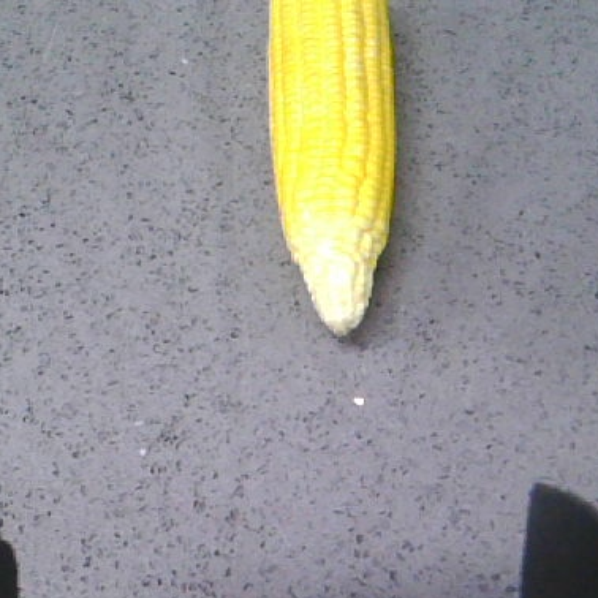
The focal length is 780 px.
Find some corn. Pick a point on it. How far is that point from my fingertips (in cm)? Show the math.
Where the fingertips would meet: at (280, 575), depth ≈ 11.7 cm
Corn: at (333, 143), depth ≈ 27.7 cm
Forward = object depth − fingertip depth = 27.7 − 11.7 = 16.0 cm
Right of the fingertips ≈ 2.3 cm
Down from the fingertips ≈ -10.9 cm
Straight-line distance = √(forward² + right² + down²) = √(16.0² + 2.3² + (-10.9)²) = 19.5 cm
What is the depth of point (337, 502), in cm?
25.5
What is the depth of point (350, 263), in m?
0.264
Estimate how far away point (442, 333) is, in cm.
28.7
